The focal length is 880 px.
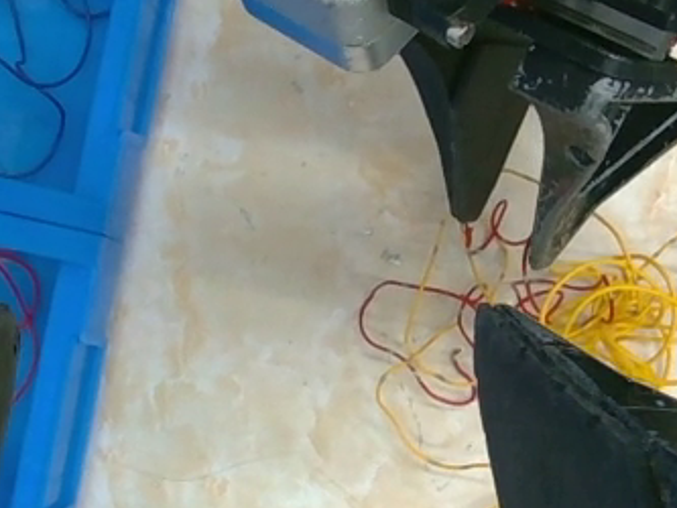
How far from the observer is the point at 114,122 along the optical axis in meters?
0.332

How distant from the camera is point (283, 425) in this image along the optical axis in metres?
0.376

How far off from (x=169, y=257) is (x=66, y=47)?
108mm

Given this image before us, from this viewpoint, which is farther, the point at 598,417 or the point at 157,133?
the point at 157,133

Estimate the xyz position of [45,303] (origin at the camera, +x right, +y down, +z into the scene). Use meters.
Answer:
(-0.131, 0.022, 0.382)

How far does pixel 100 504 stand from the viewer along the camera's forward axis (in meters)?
0.377

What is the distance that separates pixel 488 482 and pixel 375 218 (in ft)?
0.387

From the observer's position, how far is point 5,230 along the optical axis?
0.962 feet

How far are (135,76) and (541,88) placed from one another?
18.9 cm

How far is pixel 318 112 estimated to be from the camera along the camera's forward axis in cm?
38.5

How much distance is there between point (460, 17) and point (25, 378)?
274 mm

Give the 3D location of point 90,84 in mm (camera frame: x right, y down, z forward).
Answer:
(-113, -77, 386)

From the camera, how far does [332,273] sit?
380 millimetres

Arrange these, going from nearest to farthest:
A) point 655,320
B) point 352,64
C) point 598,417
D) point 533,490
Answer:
point 598,417
point 533,490
point 352,64
point 655,320

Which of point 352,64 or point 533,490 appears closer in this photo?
point 533,490

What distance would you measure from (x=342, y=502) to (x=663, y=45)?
23.7 centimetres

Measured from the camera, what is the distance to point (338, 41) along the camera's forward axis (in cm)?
17.3

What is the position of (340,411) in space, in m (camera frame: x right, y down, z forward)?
(0.000, 0.066, 0.375)

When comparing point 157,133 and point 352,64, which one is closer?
point 352,64

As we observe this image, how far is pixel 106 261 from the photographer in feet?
1.117

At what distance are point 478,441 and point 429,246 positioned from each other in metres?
0.083

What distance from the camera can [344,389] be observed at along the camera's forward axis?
0.376 meters

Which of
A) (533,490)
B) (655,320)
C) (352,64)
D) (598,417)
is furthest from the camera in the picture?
(655,320)
